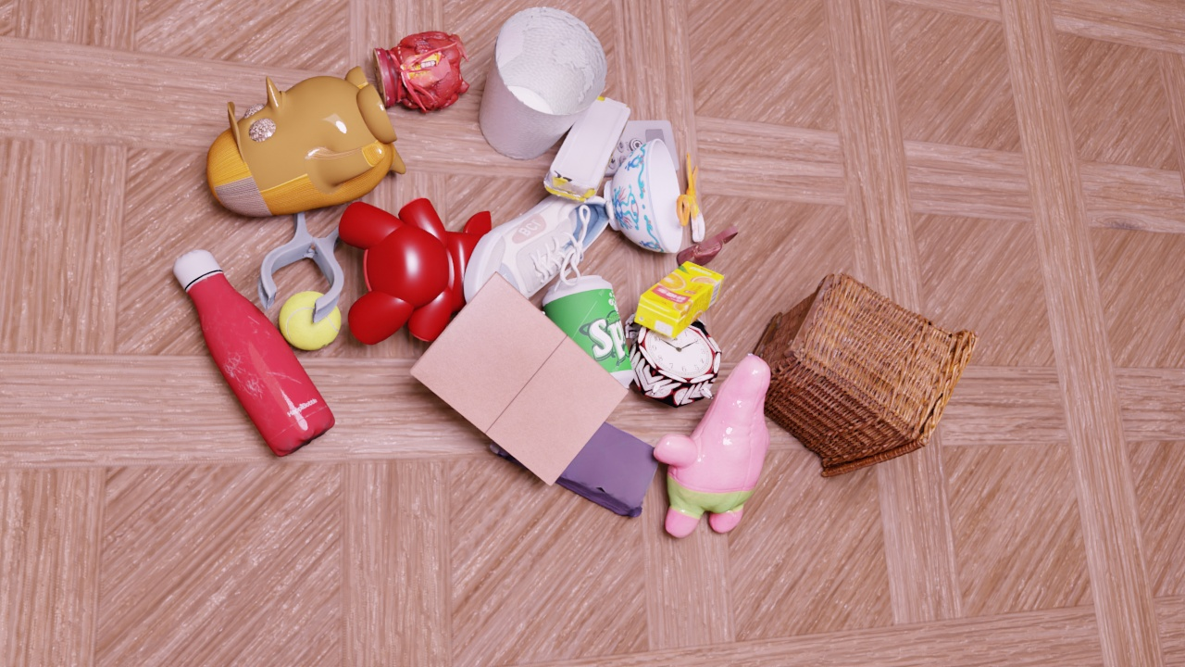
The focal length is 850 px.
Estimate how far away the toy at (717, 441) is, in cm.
102.7
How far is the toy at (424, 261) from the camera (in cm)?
96.4
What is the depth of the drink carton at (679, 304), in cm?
106.3
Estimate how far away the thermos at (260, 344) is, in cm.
90.9
